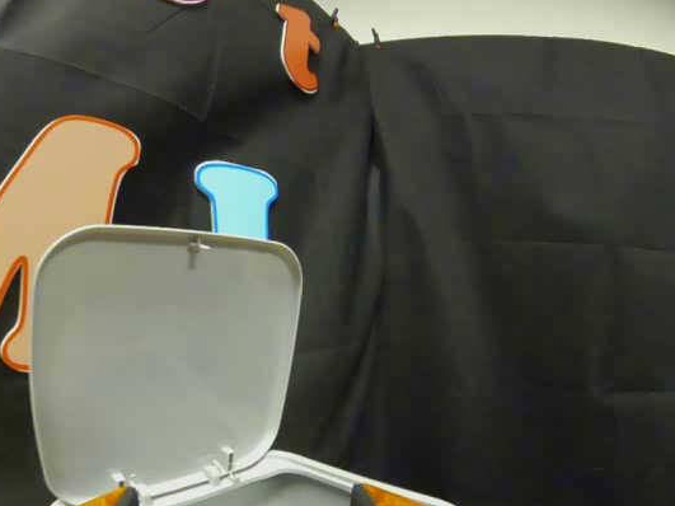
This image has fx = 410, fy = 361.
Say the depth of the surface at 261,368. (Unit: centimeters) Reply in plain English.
The surface at 261,368 sits about 25.6 centimetres away.
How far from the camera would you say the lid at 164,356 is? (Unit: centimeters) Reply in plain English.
Approximately 19.7 centimetres.
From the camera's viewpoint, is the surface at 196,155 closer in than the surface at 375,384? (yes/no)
Yes.
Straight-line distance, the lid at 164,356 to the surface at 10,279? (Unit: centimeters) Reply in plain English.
approx 19.4 centimetres
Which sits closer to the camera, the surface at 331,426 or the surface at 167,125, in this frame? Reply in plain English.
Closer: the surface at 167,125
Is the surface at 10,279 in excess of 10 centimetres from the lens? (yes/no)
Yes.
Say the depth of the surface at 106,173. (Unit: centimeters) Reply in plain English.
Roughly 34.5 centimetres from the viewpoint.
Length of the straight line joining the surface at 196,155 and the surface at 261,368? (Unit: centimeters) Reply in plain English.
About 32.2 centimetres.
